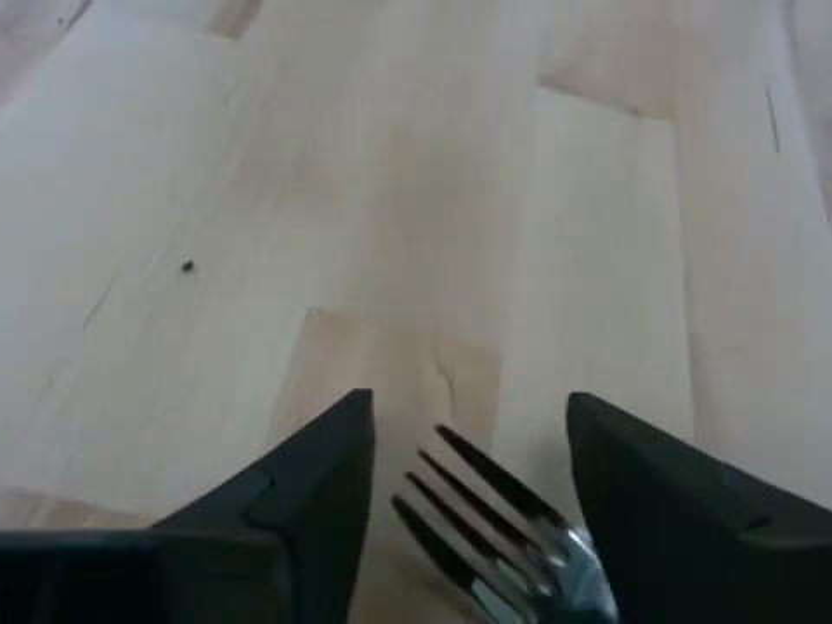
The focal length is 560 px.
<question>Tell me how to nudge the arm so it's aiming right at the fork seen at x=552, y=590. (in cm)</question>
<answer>Right 1.3 cm / down 2.2 cm</answer>
